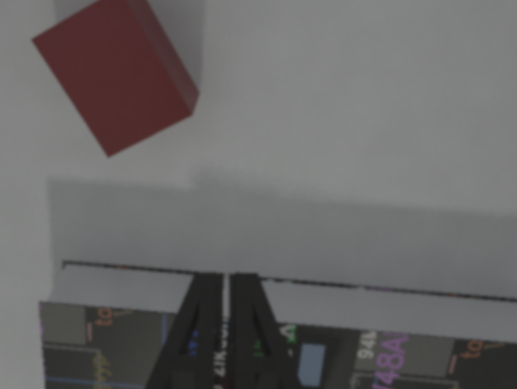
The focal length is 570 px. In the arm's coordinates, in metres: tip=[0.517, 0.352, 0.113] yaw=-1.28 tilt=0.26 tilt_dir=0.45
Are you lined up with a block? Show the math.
Block: pixel (120, 69)
Where the gripper would land: (241, 113)
Error right in the image ≈ -0.040 m
Error up in the image ≈ 0.022 m
Image right, in the arm's axes = (cos(yaw), sin(yaw)) = (cos(-1.28), sin(-1.28)) = (0.287, -0.958)
Image up, in the arm's axes = (-sin(yaw), cos(yaw)) = (0.958, 0.287)
Move = error right × image right + error up × image up = -0.040 × (0.287, -0.958) + 0.022 × (0.958, 0.287) = (0.010, 0.045) m
New position = tip + move = (0.517, 0.352) + (0.010, 0.045) = (0.527, 0.397) m
Distance to move = √(0.010² + 0.045²) = 0.046 m
Lined up (within 0.02 m)? 0.046 ≥ 0.02, so no
